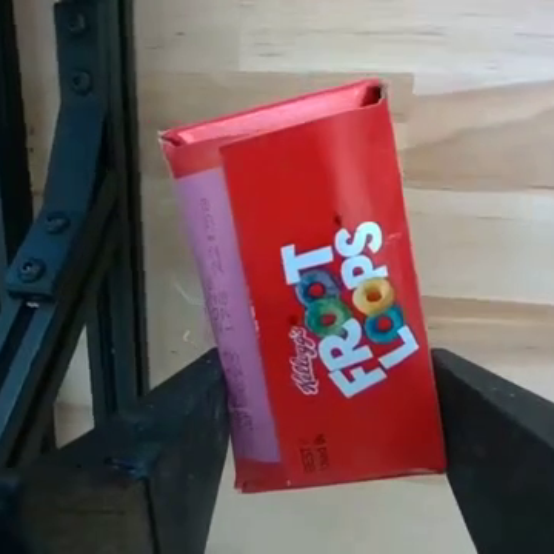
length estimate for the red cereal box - 66 mm
